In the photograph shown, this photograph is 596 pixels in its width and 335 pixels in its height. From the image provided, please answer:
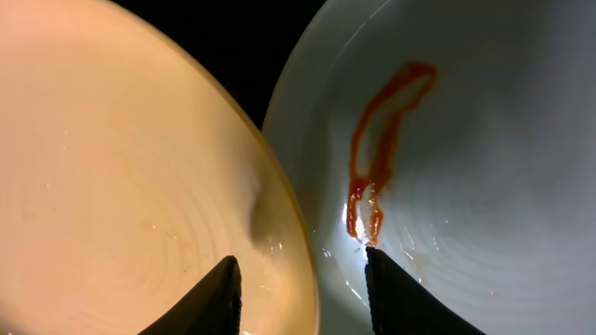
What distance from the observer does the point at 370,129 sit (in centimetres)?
11.1

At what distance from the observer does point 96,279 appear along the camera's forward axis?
0.12 metres

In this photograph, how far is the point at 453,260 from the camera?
124mm

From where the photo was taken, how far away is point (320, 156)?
4.51 inches

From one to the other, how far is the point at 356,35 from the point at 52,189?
0.394ft

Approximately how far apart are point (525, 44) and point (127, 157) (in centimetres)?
13.8

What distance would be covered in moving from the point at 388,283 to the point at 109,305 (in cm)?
11.2

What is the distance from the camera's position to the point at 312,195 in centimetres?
11.8

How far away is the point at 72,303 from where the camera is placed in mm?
122

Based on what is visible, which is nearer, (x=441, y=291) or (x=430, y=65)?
(x=430, y=65)

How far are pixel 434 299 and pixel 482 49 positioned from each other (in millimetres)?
83

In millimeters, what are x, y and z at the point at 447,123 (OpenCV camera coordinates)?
(54, -16, 109)

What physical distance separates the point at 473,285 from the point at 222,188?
0.364ft

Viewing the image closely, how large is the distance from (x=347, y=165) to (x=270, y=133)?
31 mm

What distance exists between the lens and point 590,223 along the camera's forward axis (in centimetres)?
11.2

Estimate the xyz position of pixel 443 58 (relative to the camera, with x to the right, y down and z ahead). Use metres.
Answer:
(0.049, -0.037, 0.102)

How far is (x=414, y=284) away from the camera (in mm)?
71

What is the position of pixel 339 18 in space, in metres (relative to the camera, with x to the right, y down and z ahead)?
(0.014, -0.050, 0.100)

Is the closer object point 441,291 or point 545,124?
point 545,124

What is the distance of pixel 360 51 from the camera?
103 mm
